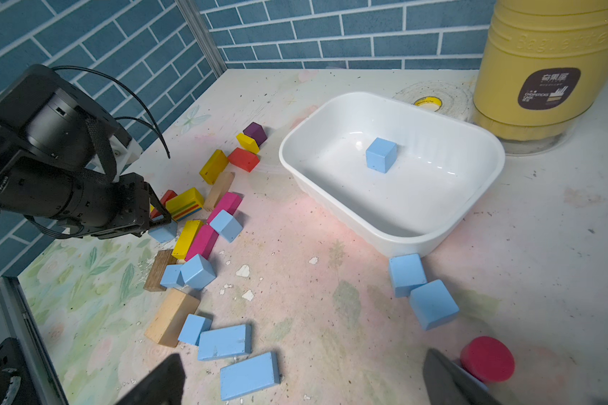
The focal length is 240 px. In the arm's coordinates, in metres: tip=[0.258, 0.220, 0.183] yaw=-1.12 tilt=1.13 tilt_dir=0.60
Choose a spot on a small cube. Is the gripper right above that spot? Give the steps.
Small cube: at (194, 327)
Where the gripper would land: (354, 395)
Error right in the picture ≈ -0.187 m
Error up in the picture ≈ 0.066 m
Picture right, in the arm's axes = (cos(yaw), sin(yaw)) = (cos(-1.12), sin(-1.12)) = (0.436, -0.900)
Picture up, in the arm's axes = (-sin(yaw), cos(yaw)) = (0.900, 0.436)
Move = error right × picture right + error up × picture up = -0.187 × (0.436, -0.900) + 0.066 × (0.900, 0.436) = (-0.022, 0.197) m
Goal = tip + move = (0.258, 0.220) + (-0.022, 0.197) = (0.236, 0.417) m
Distance to move = √((-0.022)² + 0.197²) = 0.198 m
Lined up (within 0.02 m)? 0.198 ≥ 0.02, so no
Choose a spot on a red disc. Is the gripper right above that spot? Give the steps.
Red disc: at (487, 359)
Where the gripper would land: (354, 395)
Error right in the picture ≈ 0.108 m
Error up in the picture ≈ 0.019 m
Picture right, in the arm's axes = (cos(yaw), sin(yaw)) = (cos(-1.12), sin(-1.12)) = (0.436, -0.900)
Picture up, in the arm's axes = (-sin(yaw), cos(yaw)) = (0.900, 0.436)
Move = error right × picture right + error up × picture up = 0.108 × (0.436, -0.900) + 0.019 × (0.900, 0.436) = (0.064, -0.089) m
Goal = tip + move = (0.258, 0.220) + (0.064, -0.089) = (0.322, 0.131) m
Distance to move = √(0.064² + (-0.089)²) = 0.110 m
Lined up (within 0.02 m)? 0.110 ≥ 0.02, so no
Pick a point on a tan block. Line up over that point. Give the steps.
Tan block: at (171, 316)
Where the gripper would land: (354, 395)
Error right in the picture ≈ -0.213 m
Error up in the picture ≈ 0.076 m
Picture right, in the arm's axes = (cos(yaw), sin(yaw)) = (cos(-1.12), sin(-1.12)) = (0.436, -0.900)
Picture up, in the arm's axes = (-sin(yaw), cos(yaw)) = (0.900, 0.436)
Move = error right × picture right + error up × picture up = -0.213 × (0.436, -0.900) + 0.076 × (0.900, 0.436) = (-0.024, 0.225) m
Goal = tip + move = (0.258, 0.220) + (-0.024, 0.225) = (0.234, 0.445) m
Distance to move = √((-0.024)² + 0.225²) = 0.226 m
Lined up before the move (within 0.02 m)? 0.226 ≥ 0.02, so no
